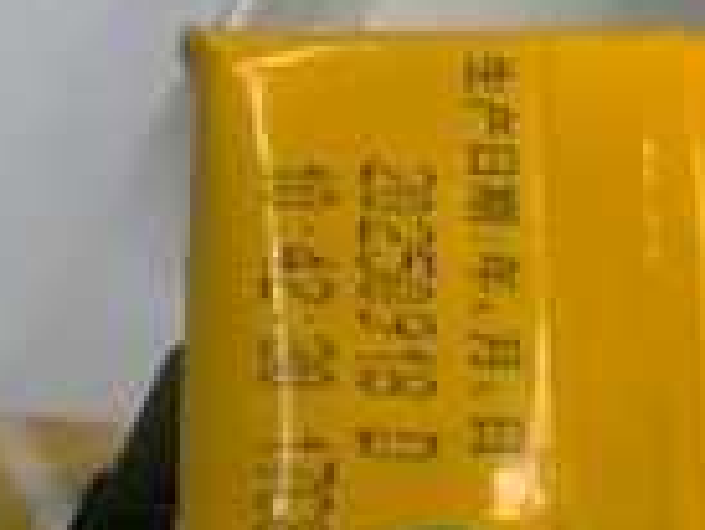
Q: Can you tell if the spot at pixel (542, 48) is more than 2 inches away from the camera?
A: yes
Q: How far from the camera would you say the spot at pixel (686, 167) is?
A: 2.9 inches
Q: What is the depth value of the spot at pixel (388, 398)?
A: 2.8 inches
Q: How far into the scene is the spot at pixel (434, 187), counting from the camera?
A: 2.9 inches
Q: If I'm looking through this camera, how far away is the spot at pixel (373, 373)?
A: 2.8 inches
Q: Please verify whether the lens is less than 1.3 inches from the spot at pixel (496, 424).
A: no
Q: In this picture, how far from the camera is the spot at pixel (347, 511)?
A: 2.7 inches
